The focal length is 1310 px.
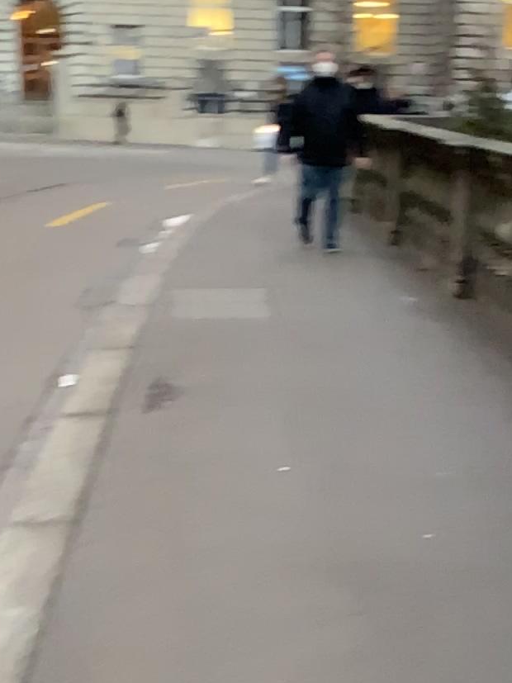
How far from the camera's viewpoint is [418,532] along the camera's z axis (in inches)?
167

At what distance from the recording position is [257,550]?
4129 mm

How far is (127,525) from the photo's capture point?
4.39 metres

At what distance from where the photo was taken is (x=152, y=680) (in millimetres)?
3260

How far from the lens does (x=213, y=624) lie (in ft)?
11.8
